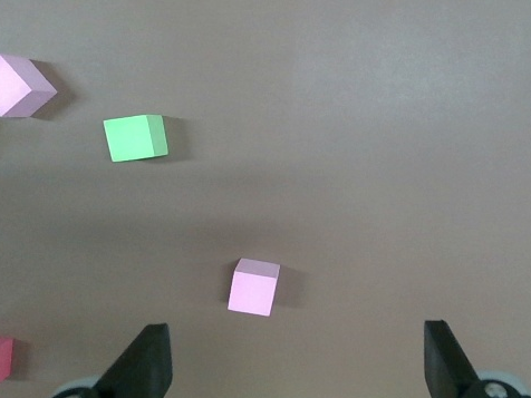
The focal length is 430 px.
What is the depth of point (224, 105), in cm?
64.5
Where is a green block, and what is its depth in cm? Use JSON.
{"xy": [137, 136], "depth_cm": 58.8}
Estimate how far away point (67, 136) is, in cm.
65.1
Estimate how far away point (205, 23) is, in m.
0.63
